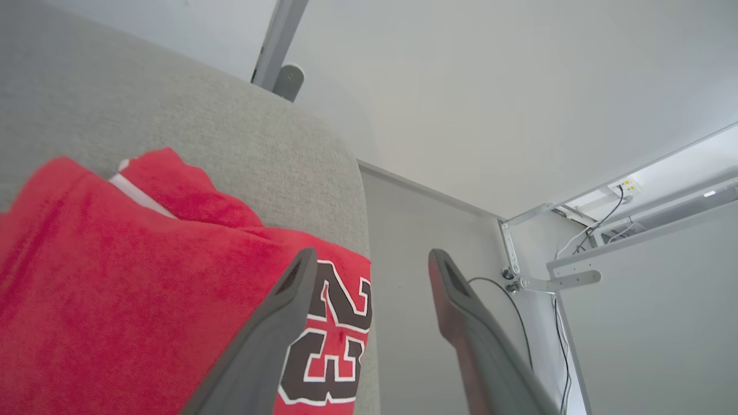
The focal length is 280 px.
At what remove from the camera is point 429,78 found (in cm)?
51.7

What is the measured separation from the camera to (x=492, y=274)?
967mm

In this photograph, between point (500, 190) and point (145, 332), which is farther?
point (500, 190)

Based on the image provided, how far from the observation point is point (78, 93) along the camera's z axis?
0.20m

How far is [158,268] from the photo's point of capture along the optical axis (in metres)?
0.14

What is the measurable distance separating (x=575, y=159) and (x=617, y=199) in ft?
2.66

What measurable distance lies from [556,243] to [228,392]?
1543 mm

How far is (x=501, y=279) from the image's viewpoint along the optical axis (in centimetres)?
98.0

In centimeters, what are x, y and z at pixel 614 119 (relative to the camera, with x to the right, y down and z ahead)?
(56.2, -25.1, 63.3)

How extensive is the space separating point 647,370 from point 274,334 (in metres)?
1.08

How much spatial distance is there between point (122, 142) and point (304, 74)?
358mm

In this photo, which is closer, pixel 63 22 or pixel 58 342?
pixel 58 342

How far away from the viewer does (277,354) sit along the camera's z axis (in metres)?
0.07

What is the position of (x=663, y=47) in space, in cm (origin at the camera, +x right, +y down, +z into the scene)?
(53.9, -33.1, 48.6)

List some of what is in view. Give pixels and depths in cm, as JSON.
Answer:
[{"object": "garment", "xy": [115, 276], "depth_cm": 13.2}]

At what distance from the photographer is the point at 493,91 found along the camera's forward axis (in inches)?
21.68

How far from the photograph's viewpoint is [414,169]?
29.13 inches

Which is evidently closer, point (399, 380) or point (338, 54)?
point (338, 54)
